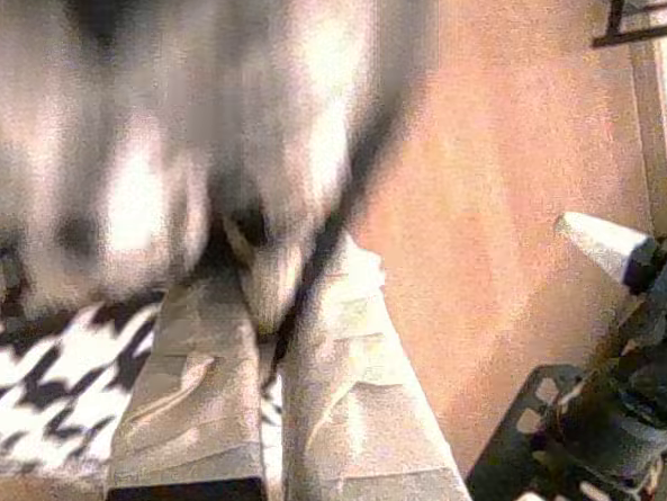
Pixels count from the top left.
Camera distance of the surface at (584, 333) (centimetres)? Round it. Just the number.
183

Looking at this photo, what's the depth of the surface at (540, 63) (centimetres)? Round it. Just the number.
179

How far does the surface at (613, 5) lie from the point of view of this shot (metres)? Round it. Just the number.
2.11

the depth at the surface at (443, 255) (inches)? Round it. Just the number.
55

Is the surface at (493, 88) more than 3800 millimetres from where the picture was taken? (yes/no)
no

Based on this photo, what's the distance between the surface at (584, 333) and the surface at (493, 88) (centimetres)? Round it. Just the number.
62

